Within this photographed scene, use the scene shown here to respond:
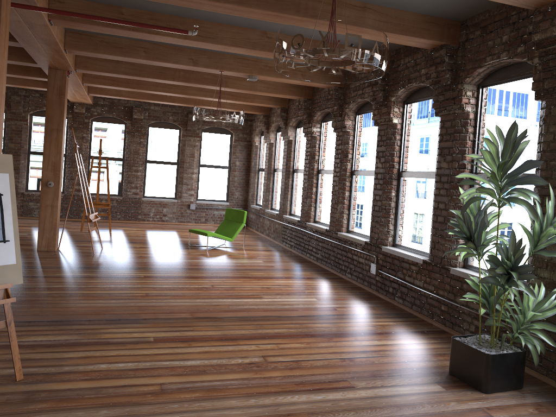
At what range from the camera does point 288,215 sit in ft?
35.7

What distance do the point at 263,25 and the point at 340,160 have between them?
300 centimetres

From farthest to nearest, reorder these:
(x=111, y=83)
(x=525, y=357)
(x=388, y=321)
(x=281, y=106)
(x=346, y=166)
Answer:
1. (x=281, y=106)
2. (x=111, y=83)
3. (x=346, y=166)
4. (x=388, y=321)
5. (x=525, y=357)

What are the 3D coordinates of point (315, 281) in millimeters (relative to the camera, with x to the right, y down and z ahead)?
(572, 1444, 7293)

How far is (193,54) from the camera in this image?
24.0 feet

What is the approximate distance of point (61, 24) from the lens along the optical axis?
5.59m

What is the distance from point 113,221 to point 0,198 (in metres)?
9.94

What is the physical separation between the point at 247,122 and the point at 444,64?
30.2 feet

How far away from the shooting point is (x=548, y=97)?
14.3ft

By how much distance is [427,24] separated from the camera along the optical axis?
17.0 feet

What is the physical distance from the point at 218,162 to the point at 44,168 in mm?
6356

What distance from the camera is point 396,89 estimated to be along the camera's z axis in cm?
650

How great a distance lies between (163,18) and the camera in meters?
5.76

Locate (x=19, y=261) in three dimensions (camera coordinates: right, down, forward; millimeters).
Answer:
(-1865, 543, 3474)

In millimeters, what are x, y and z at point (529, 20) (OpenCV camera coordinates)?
(2284, -1506, 4366)

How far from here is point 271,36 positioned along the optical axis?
6.16 metres

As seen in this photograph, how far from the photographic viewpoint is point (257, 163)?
1367 cm

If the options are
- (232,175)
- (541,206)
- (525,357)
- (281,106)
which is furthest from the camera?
(232,175)

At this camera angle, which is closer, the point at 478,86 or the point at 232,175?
the point at 478,86

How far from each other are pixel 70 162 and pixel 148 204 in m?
2.28

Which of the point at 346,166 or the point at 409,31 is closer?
the point at 409,31

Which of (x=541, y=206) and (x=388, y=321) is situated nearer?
(x=541, y=206)

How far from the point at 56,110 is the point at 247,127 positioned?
6593mm
